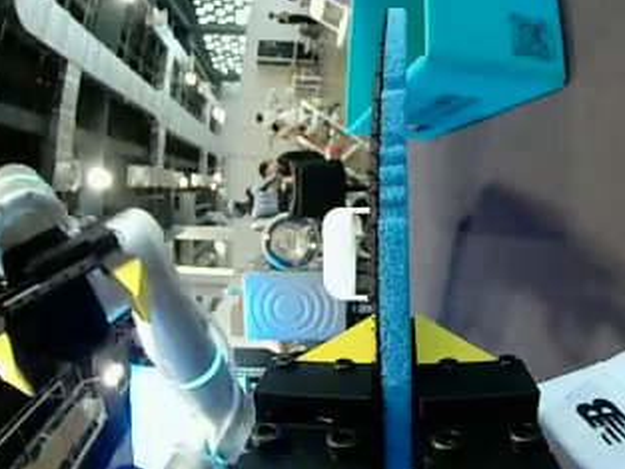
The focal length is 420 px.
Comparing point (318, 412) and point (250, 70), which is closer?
point (318, 412)

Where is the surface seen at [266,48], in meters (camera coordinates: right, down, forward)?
(-0.898, -3.172, 6.804)

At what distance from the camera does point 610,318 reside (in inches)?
10.55

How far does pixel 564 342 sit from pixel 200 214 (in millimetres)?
7697

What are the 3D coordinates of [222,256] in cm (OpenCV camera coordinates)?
(-154.3, 40.2, 710.3)

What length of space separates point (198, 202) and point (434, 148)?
292.48 inches

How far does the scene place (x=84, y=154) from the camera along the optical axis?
6171 millimetres

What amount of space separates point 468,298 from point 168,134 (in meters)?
7.916

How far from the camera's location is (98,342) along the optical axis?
309mm

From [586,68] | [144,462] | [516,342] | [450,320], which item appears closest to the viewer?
[586,68]

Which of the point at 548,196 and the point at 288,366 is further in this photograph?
the point at 548,196

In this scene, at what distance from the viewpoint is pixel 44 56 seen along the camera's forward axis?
15.785 feet

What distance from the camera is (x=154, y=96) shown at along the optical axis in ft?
24.162

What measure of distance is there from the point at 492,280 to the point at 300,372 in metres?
0.434

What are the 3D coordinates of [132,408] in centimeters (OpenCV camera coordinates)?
(-97.2, 93.0, 194.4)

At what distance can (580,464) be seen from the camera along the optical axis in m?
0.095

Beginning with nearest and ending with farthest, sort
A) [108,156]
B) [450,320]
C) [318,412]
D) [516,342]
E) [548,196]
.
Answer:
[318,412] < [548,196] < [516,342] < [450,320] < [108,156]

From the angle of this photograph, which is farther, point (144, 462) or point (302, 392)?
point (144, 462)

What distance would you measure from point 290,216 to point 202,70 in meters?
5.516

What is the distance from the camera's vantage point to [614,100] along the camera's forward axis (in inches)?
9.88

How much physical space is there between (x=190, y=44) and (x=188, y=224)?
341.6 centimetres

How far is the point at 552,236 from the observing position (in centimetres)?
35.0

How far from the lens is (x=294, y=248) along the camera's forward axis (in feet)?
11.143
